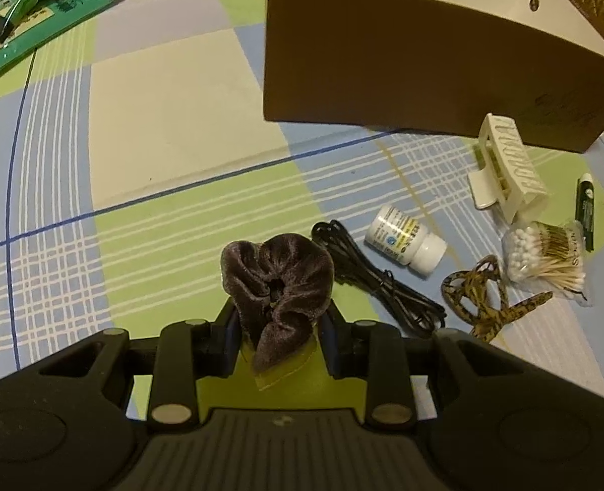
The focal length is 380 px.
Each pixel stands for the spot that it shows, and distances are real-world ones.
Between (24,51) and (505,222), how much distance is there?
18.76 inches

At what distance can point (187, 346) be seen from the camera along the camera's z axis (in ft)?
0.289

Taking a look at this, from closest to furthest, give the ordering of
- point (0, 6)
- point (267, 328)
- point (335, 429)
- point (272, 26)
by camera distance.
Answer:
point (335, 429), point (267, 328), point (272, 26), point (0, 6)

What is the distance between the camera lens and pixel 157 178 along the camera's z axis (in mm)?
237

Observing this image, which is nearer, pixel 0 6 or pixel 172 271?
pixel 172 271

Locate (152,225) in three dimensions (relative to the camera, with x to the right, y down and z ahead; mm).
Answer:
(-94, -12, 223)

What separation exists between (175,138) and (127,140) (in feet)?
0.123

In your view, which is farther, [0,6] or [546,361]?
[0,6]

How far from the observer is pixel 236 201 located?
23.8 cm

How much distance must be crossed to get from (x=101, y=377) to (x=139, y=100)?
0.260 meters

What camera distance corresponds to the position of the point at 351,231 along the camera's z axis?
0.782 ft

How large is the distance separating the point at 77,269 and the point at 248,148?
143 millimetres

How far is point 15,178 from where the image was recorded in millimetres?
221

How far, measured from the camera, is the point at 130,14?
320mm

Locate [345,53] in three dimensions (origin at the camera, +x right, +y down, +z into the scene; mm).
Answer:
(28, -119, 211)

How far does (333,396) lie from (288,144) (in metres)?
0.172

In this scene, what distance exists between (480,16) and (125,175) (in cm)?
25.6

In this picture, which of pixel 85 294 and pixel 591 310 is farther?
pixel 591 310

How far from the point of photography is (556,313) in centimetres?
22.3

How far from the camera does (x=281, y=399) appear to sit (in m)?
0.180

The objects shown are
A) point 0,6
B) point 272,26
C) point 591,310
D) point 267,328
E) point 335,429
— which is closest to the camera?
point 335,429

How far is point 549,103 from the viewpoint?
0.802 ft

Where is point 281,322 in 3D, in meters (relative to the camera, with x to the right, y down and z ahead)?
(-0.007, 0.027, 0.132)
